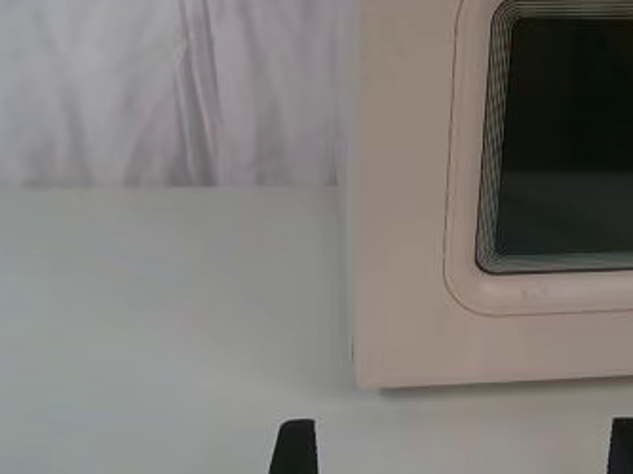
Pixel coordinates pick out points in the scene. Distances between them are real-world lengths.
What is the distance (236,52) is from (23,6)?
0.177m

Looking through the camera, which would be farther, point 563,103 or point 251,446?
point 251,446

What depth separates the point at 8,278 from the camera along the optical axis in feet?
1.677

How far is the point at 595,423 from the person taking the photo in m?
0.354

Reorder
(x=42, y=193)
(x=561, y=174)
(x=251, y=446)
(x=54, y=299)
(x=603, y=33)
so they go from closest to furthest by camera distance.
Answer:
1. (x=603, y=33)
2. (x=561, y=174)
3. (x=251, y=446)
4. (x=54, y=299)
5. (x=42, y=193)

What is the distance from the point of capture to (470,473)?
33.2 centimetres

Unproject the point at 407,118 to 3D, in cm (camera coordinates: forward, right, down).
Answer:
(30.0, 3.7, -4.8)

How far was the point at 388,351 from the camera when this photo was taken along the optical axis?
35.0 centimetres

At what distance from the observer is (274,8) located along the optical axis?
2.113 feet

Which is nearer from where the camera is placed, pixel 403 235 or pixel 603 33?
pixel 603 33

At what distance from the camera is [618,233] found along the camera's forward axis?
33.6 centimetres

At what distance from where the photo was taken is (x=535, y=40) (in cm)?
29.1

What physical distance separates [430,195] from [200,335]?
18.6cm

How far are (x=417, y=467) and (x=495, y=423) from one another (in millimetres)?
48

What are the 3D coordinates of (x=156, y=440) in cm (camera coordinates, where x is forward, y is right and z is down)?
(36.6, -7.2, 9.3)

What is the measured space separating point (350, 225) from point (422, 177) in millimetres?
50

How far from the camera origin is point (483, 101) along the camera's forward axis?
0.299 meters

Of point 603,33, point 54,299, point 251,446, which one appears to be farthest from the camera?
point 54,299

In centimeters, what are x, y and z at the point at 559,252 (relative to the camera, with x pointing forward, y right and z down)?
(33.8, 11.2, 0.7)

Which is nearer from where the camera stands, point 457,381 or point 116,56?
point 457,381

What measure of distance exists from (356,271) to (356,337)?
3.4 centimetres

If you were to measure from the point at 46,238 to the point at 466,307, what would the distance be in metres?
0.343

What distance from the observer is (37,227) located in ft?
1.910
